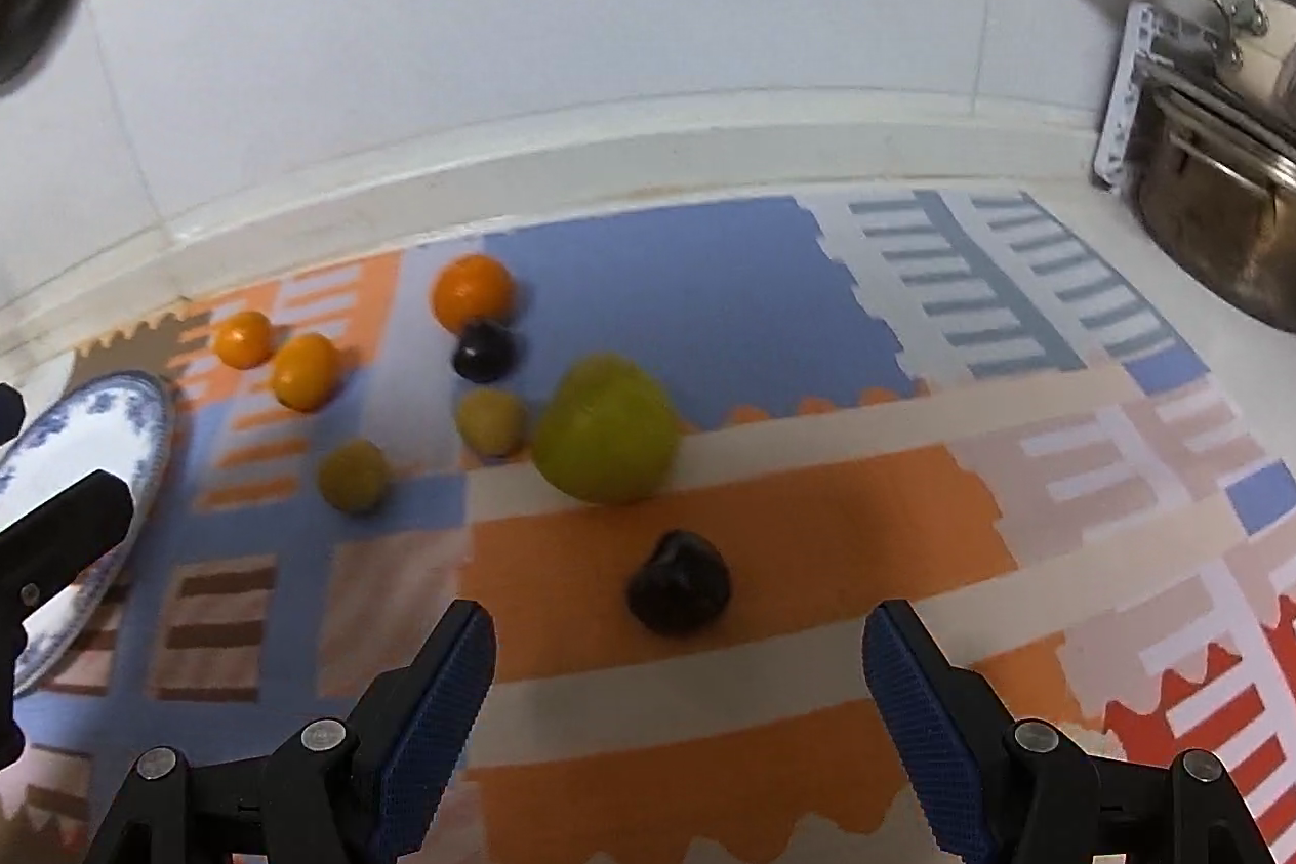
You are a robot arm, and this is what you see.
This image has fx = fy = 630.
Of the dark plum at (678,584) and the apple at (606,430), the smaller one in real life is the dark plum.
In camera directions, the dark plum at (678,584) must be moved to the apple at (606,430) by 21 mm to the left, 42 mm up and 18 mm forward.
